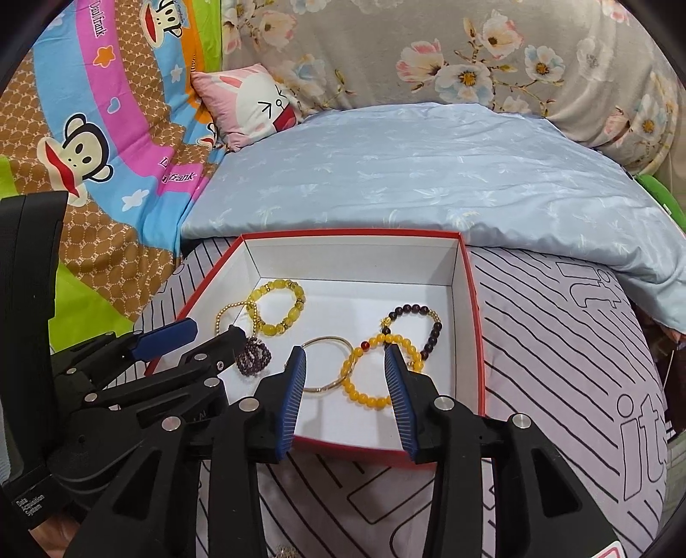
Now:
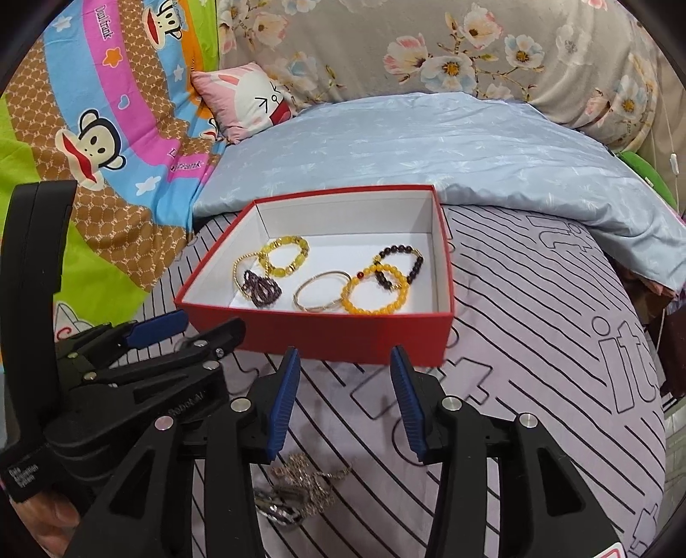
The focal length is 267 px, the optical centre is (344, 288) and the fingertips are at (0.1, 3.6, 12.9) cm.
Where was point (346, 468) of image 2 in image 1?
out of view
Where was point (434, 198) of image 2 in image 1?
[460, 246]
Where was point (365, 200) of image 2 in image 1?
[375, 245]
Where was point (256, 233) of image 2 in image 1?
[245, 274]
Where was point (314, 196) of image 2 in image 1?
[314, 236]
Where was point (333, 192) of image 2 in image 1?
[337, 234]
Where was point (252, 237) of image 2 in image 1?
[240, 279]
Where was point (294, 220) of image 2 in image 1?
[290, 260]
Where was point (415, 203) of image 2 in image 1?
[436, 251]
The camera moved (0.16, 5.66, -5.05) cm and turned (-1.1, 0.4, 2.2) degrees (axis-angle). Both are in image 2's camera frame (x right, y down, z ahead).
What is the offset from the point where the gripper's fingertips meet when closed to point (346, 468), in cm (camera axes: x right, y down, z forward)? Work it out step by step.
Match in image 1: out of view, so can't triangulate
Estimated depth ≈ 15.4 cm
Right of the camera ≈ 0.1 cm
Down from the camera ≈ 12.4 cm
Offset = (right, down, depth) - fingertips = (0.1, 12.4, 15.4) - (0.1, 3.6, 12.9) = (0.0, 8.8, 2.5) cm
Between the fingers? no
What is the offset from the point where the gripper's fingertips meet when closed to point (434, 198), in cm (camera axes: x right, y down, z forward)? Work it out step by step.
Match in image 1: (460, 246)
Lens distortion: too large to triangulate
Estimated depth ≈ 26.0 cm
Right of the camera ≈ 9.6 cm
Down from the camera ≈ -9.6 cm
Offset = (right, down, depth) - fingertips = (9.6, -9.6, 26.0) - (0.1, 3.6, 12.9) = (9.5, -13.2, 13.1) cm
Between the fingers? no
